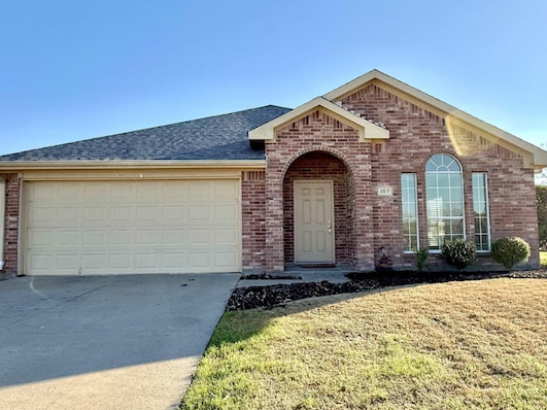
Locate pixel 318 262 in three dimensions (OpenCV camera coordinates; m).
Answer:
(1.31, 1.63, 11.44)

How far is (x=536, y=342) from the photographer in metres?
4.47

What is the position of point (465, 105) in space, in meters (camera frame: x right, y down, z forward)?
(5.33, -2.77, 10.84)

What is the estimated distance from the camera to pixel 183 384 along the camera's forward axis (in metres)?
3.61

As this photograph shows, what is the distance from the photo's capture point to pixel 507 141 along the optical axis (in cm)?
1039

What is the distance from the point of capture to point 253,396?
3295 millimetres

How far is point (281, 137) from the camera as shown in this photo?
9.95m

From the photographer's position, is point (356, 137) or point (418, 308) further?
point (356, 137)

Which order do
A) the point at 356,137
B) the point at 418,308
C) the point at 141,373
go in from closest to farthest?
the point at 141,373, the point at 418,308, the point at 356,137

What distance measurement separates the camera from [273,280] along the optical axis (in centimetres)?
867

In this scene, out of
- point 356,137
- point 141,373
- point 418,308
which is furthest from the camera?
point 356,137

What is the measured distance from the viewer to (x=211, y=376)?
147 inches

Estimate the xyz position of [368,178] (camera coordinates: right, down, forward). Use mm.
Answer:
(2409, -674, 10011)

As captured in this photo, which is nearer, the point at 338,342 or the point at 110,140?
the point at 338,342

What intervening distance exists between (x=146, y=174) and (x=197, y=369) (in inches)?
277

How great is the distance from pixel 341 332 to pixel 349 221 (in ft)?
20.5

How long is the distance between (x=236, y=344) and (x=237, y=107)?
43.3 ft

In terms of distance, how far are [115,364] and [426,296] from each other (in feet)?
15.9

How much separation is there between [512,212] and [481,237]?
1.06m

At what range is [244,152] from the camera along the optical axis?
1037 centimetres

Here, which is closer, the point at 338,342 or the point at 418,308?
the point at 338,342

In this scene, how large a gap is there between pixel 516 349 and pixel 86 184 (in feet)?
32.0

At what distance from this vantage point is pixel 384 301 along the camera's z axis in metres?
6.38
